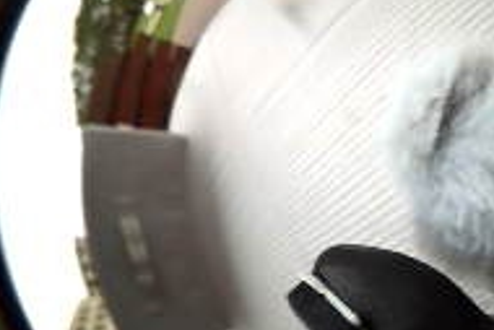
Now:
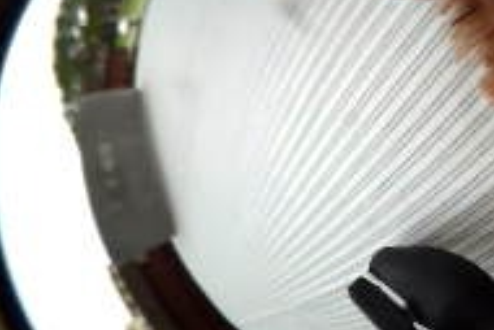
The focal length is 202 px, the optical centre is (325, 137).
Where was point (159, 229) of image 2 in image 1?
out of view
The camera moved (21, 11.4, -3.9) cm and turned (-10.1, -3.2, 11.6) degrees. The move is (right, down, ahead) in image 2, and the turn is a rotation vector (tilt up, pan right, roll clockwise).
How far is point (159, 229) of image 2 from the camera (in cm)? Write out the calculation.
In image 1: out of view, so can't triangulate
Estimated depth ≈ 29.0 cm
